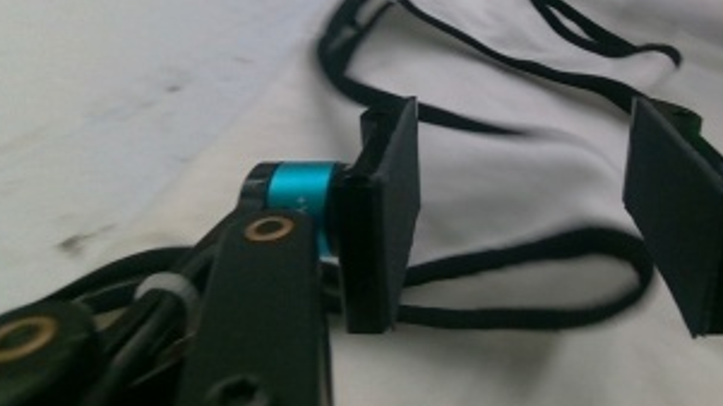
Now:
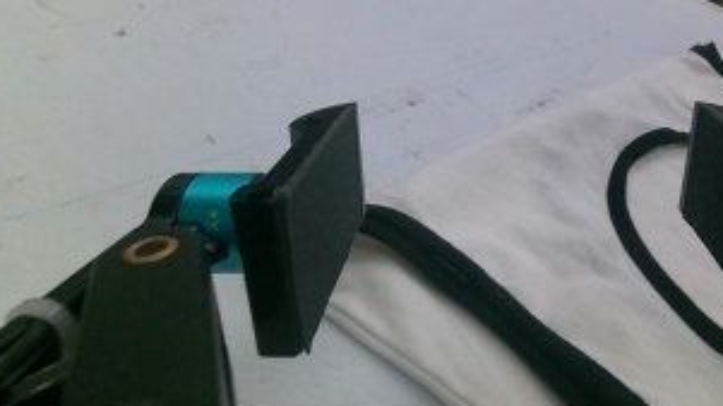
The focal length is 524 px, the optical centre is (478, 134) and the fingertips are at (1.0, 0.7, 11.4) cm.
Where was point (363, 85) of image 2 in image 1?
[100, 77]
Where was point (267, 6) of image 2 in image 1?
out of view
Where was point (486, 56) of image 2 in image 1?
[270, 2]
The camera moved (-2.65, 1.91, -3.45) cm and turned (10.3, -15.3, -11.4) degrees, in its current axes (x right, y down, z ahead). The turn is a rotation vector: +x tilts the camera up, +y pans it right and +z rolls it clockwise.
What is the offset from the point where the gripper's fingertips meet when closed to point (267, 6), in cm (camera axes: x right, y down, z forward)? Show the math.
In image 1: out of view, so can't triangulate
Estimated depth: about 32.2 cm
Right of the camera = (x - centre x) * depth / focal length = (267 - 478) * 32.2 / 524 = -13.0 cm
Down from the camera = (y - centre y) * depth / focal length = (6 - 134) * 32.2 / 524 = -7.9 cm
From the fingertips = (right, down, depth) - fingertips = (-13.0, -7.9, 32.2) - (1.0, 0.7, 11.4) = (-14.0, -8.6, 20.8) cm
Between the fingers? no
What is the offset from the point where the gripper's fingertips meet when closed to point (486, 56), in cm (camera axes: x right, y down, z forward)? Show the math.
In image 1: (270, 2)
Lens distortion: small
With the camera's turn undone = (270, 2) rotated by (-10.3, 15.3, 11.4) degrees = (441, 82)
Shift in x = 441 - 486 = -45 px
Pixels from centre = 441 - 478 = -37 px
Depth = (focal length * move right - pixels from centre * move ahead) / shift = (524 * (-2.65) - (-37) * (-3.45)) / (-45) = (-1388.6 - 127.65) / (-45) = -1516.25 / (-45) = 33.7 cm
Right of the camera = (x - centre x) * depth / focal length = (486 - 478) * 33.7 / 524 = 0.5 cm
Down from the camera = (y - centre y) * depth / focal length = (56 - 134) * 33.7 / 524 = -5.0 cm
From the fingertips = (right, down, depth) - fingertips = (0.5, -5.0, 33.7) - (1.0, 0.7, 11.4) = (-0.5, -5.7, 22.3) cm
Between the fingers? no
